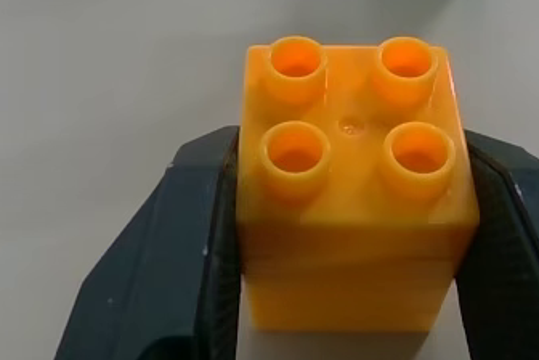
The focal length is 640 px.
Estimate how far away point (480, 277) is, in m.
0.081
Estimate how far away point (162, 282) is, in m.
0.063
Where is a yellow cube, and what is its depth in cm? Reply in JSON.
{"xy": [352, 206], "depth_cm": 7.9}
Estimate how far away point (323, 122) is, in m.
0.087
